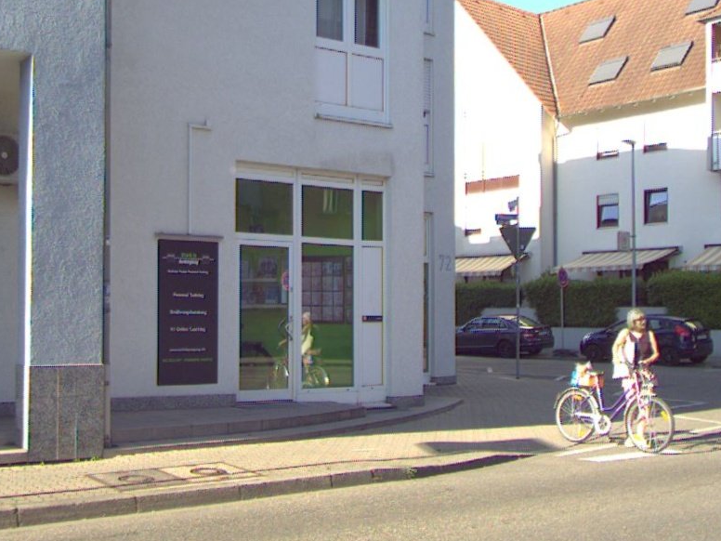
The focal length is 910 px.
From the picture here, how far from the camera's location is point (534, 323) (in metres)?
36.8

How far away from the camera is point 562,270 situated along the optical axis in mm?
40518

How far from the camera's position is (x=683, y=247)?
121 feet

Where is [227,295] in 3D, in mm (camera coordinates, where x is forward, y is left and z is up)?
(12102, 1801, -311)

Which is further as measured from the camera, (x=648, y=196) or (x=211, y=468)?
(x=648, y=196)

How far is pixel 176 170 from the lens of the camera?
11.7 metres

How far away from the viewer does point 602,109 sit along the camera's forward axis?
3938 cm

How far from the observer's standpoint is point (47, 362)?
28.6 ft

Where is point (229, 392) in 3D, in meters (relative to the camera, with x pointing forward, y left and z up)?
(12.09, 1.76, -1.57)

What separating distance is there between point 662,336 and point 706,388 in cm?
853

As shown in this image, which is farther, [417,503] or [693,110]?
[693,110]

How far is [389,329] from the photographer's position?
45.7ft

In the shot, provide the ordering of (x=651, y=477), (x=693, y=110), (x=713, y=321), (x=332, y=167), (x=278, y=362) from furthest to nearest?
(x=693, y=110), (x=713, y=321), (x=278, y=362), (x=332, y=167), (x=651, y=477)

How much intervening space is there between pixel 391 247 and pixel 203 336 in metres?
3.53

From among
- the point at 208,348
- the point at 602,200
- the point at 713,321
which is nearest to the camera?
the point at 208,348

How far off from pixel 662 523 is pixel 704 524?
34 centimetres

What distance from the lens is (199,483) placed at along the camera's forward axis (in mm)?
9421

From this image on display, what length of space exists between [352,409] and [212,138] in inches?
171

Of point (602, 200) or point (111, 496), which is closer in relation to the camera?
point (111, 496)

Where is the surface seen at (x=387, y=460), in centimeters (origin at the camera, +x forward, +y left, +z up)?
(1114, -28, -219)

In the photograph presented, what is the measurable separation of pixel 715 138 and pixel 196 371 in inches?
1111

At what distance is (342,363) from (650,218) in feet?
86.5

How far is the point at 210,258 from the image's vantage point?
11.9 meters
